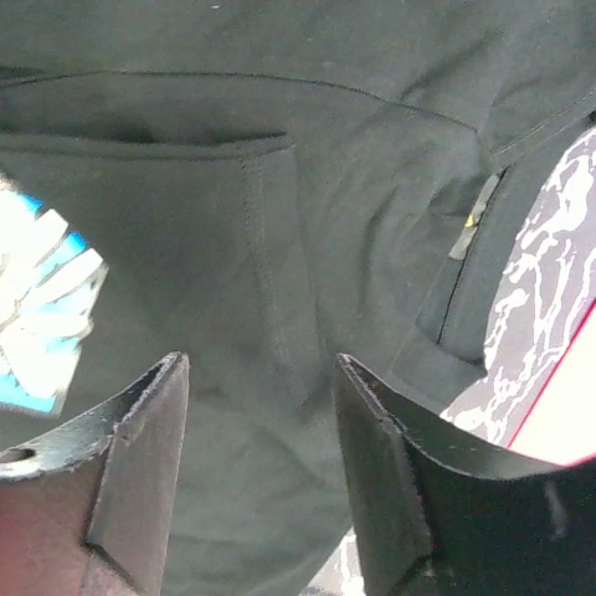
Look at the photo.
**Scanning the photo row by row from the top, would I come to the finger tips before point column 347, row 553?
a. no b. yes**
b

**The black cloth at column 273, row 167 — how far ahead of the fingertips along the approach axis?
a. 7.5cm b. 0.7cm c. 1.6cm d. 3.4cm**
a

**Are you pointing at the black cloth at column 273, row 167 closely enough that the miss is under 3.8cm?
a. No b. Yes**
b

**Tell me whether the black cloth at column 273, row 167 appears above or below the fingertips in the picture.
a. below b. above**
b

